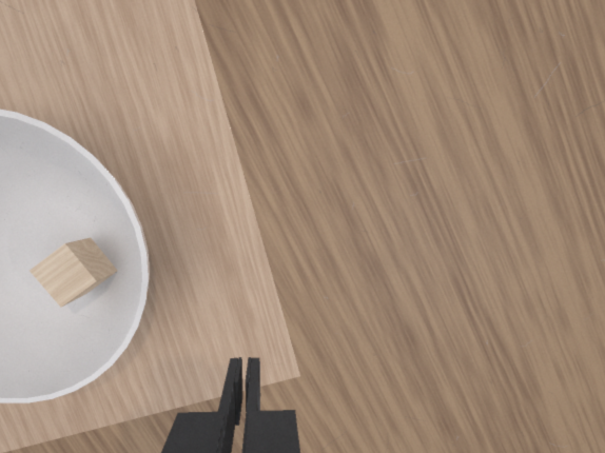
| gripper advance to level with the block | 7.2 cm |
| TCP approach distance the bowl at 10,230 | 10.2 cm |
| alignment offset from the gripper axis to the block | left: 10.5 cm and up: 2.6 cm |
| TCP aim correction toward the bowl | left: 16.1 cm and up: 4.7 cm |
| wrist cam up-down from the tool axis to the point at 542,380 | down: 6.6 cm |
